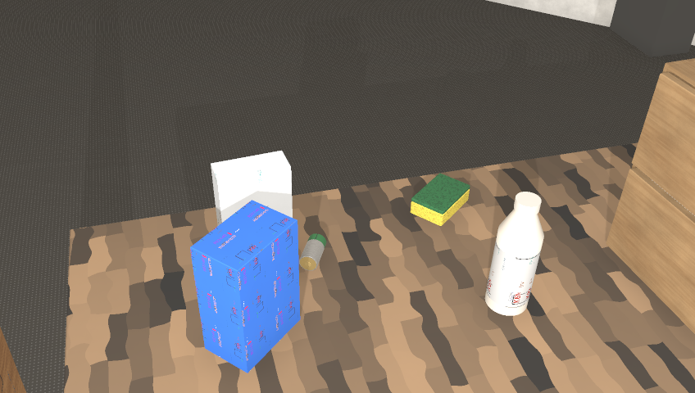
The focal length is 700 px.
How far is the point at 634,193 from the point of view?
927 mm

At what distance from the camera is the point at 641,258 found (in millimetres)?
939

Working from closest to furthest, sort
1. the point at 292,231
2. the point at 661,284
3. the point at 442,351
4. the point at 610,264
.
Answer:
the point at 292,231 → the point at 442,351 → the point at 661,284 → the point at 610,264

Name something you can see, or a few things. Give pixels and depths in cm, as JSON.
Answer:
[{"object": "sponge", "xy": [440, 199], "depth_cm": 104.7}, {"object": "battery", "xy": [312, 252], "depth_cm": 95.0}, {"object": "bottle", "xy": [515, 257], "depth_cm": 84.0}, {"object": "box", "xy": [247, 283], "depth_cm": 74.4}]

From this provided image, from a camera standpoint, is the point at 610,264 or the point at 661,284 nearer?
the point at 661,284

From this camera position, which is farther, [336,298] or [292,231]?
[336,298]

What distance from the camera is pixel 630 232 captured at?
950 millimetres

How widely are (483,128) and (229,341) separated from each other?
75.54 inches

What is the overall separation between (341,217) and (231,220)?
0.971 feet

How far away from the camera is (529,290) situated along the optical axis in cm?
88.5

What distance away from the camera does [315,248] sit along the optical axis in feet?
3.140

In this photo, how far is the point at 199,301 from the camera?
793 mm

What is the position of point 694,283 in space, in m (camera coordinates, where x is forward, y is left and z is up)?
(0.854, -0.424, -0.107)

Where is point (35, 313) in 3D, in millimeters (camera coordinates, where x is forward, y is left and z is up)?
(1785, 796, -298)

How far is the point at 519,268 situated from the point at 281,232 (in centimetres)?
29.6

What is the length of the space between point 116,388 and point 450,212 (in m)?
0.525

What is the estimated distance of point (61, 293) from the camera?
1843 mm

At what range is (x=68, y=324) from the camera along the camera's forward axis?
0.870 m
